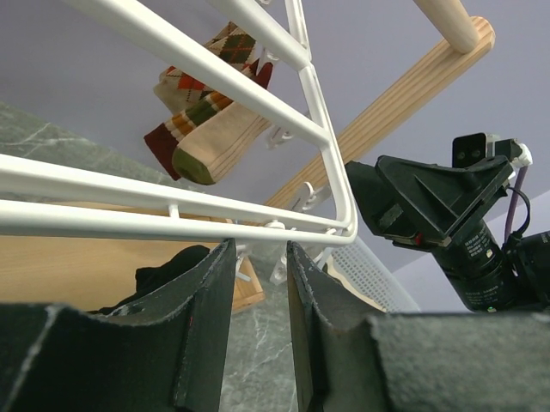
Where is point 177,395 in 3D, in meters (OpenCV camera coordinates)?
(-0.020, 0.039, 0.070)

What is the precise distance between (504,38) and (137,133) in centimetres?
71.0

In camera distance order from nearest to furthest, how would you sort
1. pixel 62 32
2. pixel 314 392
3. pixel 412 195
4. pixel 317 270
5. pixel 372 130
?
pixel 314 392
pixel 317 270
pixel 412 195
pixel 372 130
pixel 62 32

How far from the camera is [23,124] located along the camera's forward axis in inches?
23.54

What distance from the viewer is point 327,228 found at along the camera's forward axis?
9.30 inches

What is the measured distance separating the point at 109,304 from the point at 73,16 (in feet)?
1.482

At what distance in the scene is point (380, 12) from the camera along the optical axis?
54.6 centimetres

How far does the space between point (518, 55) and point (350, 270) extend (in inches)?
24.38

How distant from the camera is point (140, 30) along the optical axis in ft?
0.467

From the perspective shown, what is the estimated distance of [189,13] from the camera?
523 mm

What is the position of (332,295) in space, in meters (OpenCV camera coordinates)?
(0.015, 0.022, 0.086)

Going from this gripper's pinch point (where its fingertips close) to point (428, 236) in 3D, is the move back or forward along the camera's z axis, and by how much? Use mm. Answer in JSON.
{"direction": "forward", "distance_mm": 126}

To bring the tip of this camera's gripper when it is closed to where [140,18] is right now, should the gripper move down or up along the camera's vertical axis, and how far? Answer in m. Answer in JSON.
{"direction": "up", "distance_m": 0.097}

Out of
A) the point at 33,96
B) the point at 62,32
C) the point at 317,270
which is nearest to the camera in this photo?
the point at 317,270

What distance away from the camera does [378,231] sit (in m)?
0.331

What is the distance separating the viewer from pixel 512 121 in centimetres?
72.2

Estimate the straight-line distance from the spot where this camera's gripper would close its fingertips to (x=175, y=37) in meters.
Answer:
0.105

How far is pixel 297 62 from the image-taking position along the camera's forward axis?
30.6cm

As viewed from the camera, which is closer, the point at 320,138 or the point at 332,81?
the point at 320,138

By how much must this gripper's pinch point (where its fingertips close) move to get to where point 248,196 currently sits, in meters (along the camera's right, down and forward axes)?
(-0.056, -0.045, 0.689)

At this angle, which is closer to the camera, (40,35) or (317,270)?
(317,270)

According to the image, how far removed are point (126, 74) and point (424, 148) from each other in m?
0.635

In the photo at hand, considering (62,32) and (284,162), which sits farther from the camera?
(284,162)

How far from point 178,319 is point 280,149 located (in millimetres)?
688

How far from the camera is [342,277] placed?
0.938m

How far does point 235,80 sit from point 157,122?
1.731 ft

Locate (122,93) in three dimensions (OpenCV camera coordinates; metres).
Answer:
(-0.280, -0.211, 0.617)
